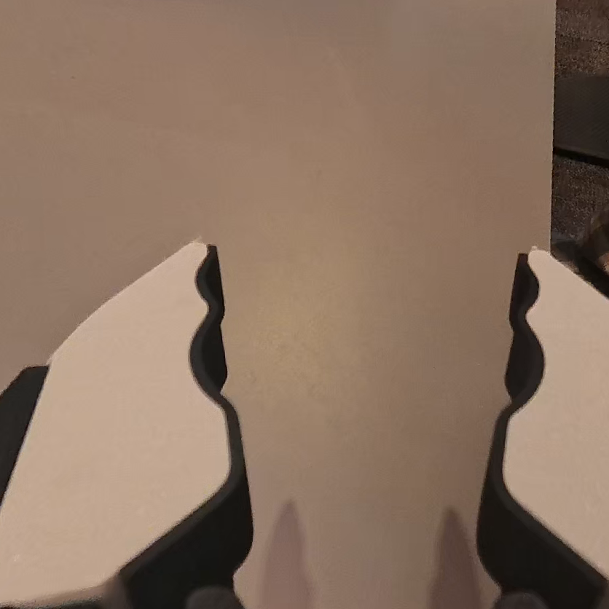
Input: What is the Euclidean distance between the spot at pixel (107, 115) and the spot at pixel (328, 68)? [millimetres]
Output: Around 144 mm.
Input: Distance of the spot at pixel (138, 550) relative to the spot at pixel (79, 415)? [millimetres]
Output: Around 25 mm.
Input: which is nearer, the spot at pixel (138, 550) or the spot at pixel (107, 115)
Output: The spot at pixel (138, 550).
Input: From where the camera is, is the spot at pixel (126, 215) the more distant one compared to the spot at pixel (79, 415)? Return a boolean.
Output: True
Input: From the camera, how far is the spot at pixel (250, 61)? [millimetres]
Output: Around 394 mm.
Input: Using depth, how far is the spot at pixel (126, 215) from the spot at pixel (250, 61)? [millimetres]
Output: Around 133 mm.
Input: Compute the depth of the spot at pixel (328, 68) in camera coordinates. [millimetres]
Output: Around 391 mm.
